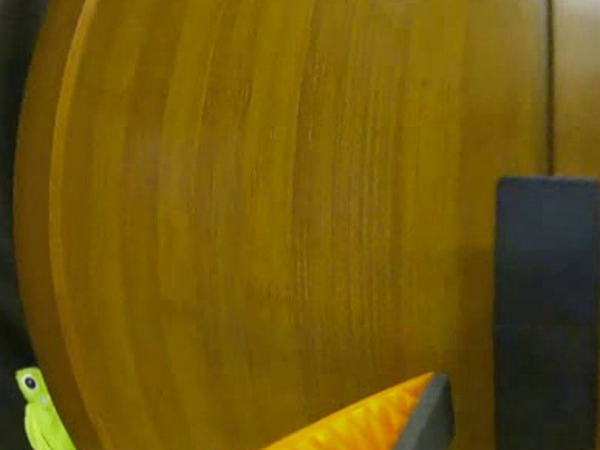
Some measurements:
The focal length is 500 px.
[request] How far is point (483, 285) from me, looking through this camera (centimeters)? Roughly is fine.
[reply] 16
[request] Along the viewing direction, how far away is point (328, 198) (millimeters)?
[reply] 176
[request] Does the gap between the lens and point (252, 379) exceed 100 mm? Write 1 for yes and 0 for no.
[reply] 1
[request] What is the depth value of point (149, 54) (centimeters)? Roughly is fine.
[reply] 20
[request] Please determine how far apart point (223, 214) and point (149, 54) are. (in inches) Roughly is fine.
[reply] 3
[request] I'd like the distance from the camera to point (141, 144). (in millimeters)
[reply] 202
